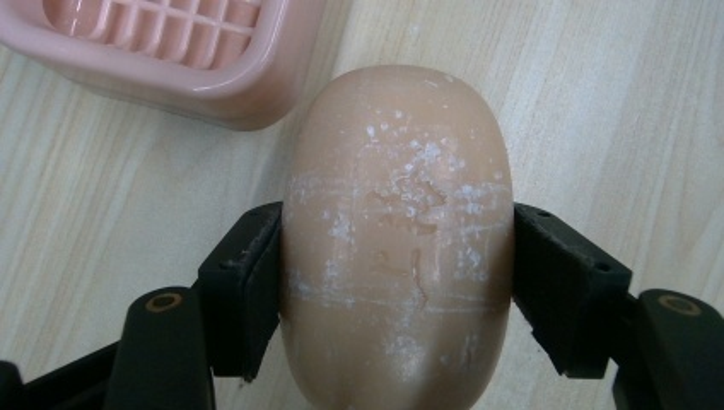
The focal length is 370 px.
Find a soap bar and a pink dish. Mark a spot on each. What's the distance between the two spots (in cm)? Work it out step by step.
Soap bar: at (398, 216), depth ≈ 7.5 cm
Pink dish: at (204, 58), depth ≈ 10.1 cm
Gap in the image plane ≈ 6.6 cm
Depth gap = 10.1 − 7.5 = 2.6 cm
Distance = √(gap in the image plane² + depth gap²) = √(6.6² + 2.6²) = 7.1 cm
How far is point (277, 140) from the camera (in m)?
0.13
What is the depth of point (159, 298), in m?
0.07
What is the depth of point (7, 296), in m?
0.13
